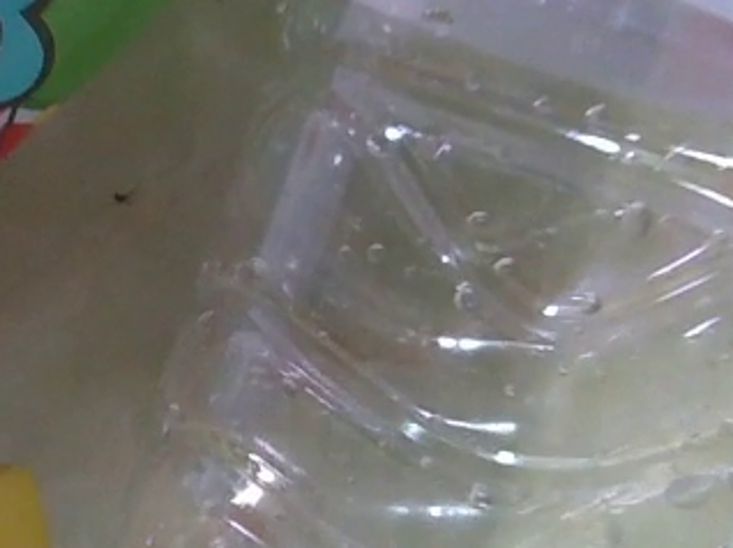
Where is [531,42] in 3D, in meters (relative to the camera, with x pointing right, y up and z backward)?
(0.014, 0.020, -0.076)

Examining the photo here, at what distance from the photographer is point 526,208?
78mm

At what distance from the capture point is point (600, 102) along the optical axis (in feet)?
0.253

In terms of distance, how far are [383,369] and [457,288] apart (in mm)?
11

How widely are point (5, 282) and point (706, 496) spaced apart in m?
0.115

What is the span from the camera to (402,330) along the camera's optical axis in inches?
3.27

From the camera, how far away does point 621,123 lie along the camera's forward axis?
77 millimetres

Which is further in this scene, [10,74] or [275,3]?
[275,3]

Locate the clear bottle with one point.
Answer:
[524,360]

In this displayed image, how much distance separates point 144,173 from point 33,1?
0.170 feet

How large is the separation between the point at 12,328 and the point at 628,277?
0.094 m

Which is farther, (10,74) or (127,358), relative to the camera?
(127,358)

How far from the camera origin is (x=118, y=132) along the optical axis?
0.438ft

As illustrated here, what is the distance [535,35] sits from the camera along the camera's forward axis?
76 mm

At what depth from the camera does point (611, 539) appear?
14.8cm

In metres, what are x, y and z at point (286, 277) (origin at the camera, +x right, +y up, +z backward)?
(-0.007, 0.000, -0.083)

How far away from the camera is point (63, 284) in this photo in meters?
0.136
